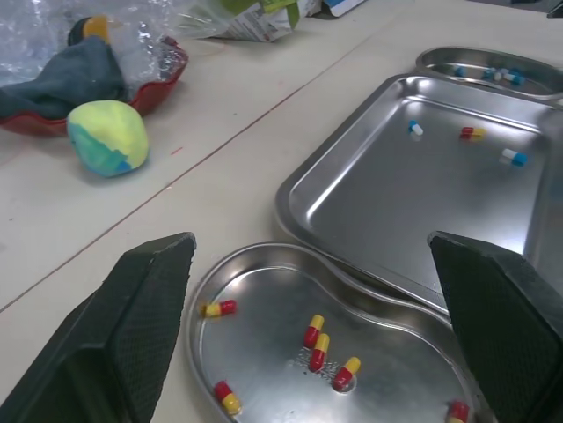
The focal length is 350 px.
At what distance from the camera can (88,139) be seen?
0.940 feet

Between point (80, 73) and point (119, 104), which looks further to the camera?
point (80, 73)

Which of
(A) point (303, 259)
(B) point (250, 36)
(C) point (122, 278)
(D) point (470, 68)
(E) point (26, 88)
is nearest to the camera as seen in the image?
(C) point (122, 278)

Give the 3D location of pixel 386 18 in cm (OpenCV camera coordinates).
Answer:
(18.7, -35.1, 62.1)

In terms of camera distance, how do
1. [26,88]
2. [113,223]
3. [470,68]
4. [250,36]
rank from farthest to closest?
[250,36], [470,68], [26,88], [113,223]

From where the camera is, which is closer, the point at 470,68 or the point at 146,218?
the point at 146,218

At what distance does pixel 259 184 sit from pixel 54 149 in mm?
229

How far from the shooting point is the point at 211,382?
19.4 centimetres

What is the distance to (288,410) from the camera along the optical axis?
0.615 feet

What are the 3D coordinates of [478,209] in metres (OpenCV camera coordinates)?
(0.164, -0.003, 0.289)

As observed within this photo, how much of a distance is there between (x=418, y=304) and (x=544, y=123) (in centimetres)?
29.1

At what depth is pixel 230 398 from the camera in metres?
0.184

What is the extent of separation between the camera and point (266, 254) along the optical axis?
0.247m

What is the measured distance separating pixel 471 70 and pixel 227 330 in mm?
469

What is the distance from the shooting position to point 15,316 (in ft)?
0.738

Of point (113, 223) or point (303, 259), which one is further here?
point (113, 223)

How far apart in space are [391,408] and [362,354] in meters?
0.031

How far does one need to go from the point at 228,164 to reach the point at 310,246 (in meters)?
0.136

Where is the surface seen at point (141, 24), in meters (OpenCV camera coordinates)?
(-0.160, -0.213, 0.386)

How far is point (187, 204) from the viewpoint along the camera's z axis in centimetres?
29.6

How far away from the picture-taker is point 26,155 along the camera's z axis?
0.354 meters

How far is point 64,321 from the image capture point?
0.204 ft

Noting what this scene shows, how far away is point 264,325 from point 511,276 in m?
0.175
